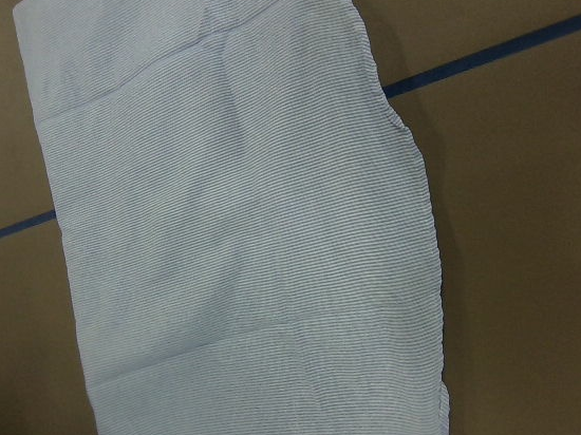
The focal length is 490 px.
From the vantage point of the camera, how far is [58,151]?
0.516 meters

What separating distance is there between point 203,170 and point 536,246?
0.905 ft

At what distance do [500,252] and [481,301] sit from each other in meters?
0.038

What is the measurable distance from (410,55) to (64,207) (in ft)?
1.252

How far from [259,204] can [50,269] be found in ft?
0.894

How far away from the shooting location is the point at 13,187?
552 millimetres

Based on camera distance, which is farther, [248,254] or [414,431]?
[248,254]

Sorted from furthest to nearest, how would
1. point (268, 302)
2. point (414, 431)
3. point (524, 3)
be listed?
point (268, 302) > point (414, 431) > point (524, 3)

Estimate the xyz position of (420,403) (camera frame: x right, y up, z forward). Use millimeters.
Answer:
(97, -138, 367)

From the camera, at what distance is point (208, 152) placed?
0.438 m

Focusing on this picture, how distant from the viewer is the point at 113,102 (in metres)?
0.482

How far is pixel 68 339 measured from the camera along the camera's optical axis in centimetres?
53.2

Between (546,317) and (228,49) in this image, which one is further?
(228,49)

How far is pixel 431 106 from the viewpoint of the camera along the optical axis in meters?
0.360

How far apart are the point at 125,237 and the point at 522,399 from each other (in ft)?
1.222

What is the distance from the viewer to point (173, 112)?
0.450 m

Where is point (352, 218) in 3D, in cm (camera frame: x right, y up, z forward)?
(4.9, 0.0, 38.4)

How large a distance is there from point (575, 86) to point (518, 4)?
0.223ft

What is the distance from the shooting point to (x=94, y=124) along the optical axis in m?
0.494

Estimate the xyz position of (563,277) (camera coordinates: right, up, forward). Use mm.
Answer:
(185, -40, 334)

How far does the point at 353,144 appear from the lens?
1.247 ft

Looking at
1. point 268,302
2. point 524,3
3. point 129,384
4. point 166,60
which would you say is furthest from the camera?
point 129,384

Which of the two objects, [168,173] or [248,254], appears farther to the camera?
[168,173]
